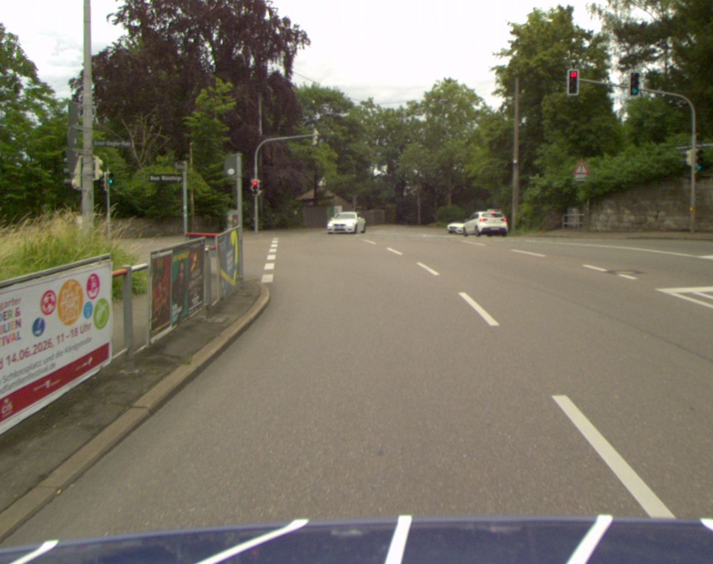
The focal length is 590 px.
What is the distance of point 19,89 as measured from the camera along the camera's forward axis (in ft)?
104

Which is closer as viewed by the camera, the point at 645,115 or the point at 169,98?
the point at 645,115

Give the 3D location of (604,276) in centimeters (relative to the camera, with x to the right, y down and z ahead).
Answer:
(581, -14, 1332)

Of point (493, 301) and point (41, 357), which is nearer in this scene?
point (41, 357)

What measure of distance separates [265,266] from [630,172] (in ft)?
56.6

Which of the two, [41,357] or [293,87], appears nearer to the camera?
[41,357]

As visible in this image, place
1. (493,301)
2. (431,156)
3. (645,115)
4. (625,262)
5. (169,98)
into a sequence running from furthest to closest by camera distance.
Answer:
(431,156) → (169,98) → (645,115) → (625,262) → (493,301)

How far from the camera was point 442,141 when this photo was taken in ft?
227

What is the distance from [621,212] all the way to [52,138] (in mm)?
26210

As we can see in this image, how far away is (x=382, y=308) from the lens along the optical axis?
33.7 feet

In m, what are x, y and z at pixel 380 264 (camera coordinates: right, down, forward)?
(0.78, -0.54, 17.25)

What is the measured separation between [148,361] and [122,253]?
4681 mm

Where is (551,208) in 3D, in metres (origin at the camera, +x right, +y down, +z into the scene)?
(11.48, -4.29, 33.26)

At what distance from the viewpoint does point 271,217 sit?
40.8 metres

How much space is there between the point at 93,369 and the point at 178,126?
3555 cm

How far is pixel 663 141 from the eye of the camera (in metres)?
26.3

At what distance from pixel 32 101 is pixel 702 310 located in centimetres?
2881

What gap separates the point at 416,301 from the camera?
11.0 meters

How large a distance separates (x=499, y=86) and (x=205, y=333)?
140 feet

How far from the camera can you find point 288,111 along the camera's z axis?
135 ft

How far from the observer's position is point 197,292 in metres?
7.55

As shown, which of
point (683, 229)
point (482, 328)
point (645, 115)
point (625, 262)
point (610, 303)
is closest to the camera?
point (482, 328)

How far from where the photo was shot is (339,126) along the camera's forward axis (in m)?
49.1
